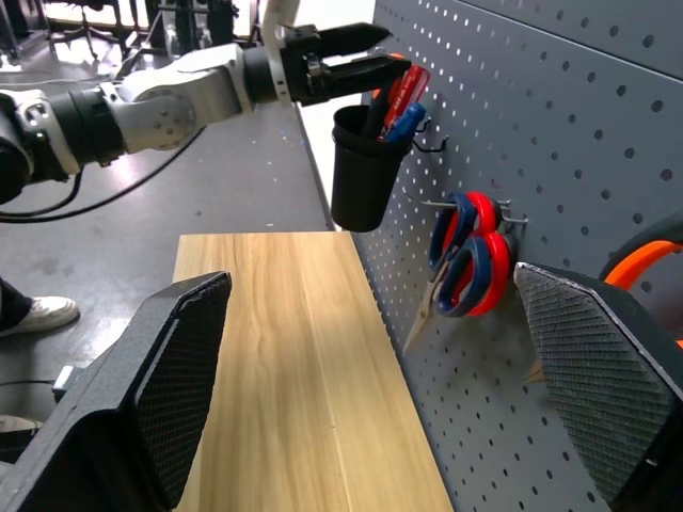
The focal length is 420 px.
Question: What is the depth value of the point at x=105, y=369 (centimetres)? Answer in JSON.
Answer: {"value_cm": 6.4}

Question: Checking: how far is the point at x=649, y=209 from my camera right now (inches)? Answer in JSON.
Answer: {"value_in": 8.1}

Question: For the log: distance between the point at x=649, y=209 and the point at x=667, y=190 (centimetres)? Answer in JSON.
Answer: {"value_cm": 1.2}

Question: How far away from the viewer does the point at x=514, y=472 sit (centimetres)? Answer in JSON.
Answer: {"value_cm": 32.9}

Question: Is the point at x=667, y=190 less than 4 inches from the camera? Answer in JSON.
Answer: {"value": false}

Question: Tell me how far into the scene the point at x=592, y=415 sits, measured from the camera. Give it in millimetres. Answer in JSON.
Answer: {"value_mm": 76}

